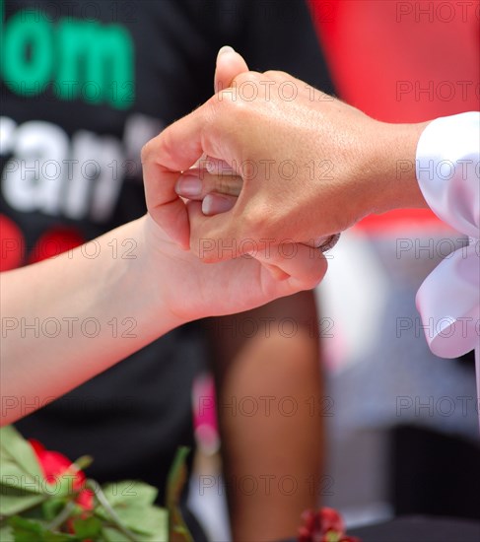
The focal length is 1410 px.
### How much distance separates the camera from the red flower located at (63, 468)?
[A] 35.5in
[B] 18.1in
[A] 35.5in

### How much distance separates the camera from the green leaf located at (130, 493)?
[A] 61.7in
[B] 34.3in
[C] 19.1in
[B] 34.3in

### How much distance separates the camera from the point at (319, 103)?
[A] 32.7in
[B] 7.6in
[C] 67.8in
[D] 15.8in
[A] 32.7in

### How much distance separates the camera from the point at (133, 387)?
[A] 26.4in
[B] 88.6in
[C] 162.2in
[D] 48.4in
[D] 48.4in

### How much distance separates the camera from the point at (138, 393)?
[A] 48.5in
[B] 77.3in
[A] 48.5in

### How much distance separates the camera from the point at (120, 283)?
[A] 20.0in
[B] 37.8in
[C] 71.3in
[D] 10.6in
[B] 37.8in

